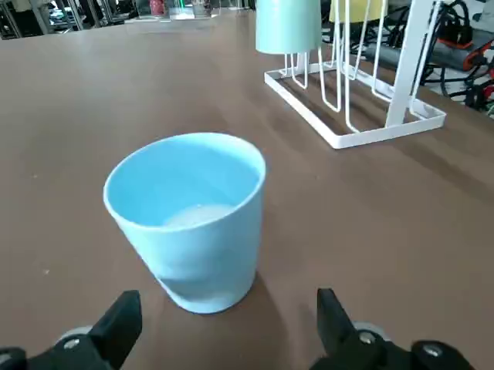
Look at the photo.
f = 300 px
Under 40 millimeters from my fingertips to the blue cup near (184, 196)? Answer yes or no.
No.

